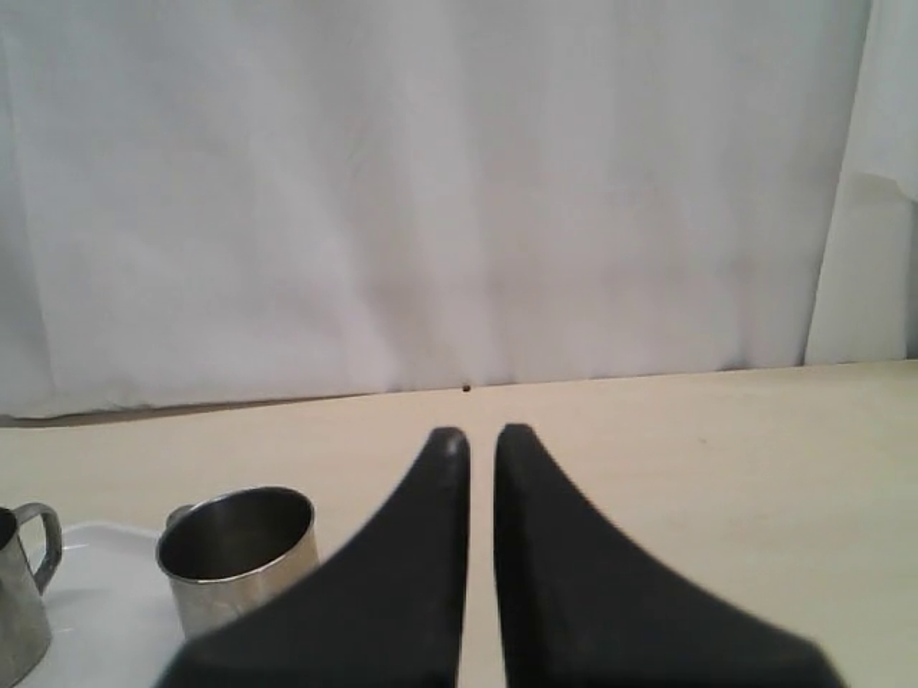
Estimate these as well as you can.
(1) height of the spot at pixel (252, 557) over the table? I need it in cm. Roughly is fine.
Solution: 3 cm
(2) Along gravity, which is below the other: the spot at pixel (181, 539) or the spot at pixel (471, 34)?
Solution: The spot at pixel (181, 539)
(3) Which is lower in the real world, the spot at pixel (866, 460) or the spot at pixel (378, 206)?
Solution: The spot at pixel (866, 460)
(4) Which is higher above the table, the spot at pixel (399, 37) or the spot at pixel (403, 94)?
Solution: The spot at pixel (399, 37)
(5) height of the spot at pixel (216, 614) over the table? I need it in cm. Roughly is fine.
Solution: 6 cm
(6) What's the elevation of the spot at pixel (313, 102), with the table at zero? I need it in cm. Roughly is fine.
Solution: 29 cm
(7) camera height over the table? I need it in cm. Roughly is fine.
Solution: 30 cm
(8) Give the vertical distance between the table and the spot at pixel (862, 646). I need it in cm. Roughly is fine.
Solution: 0 cm
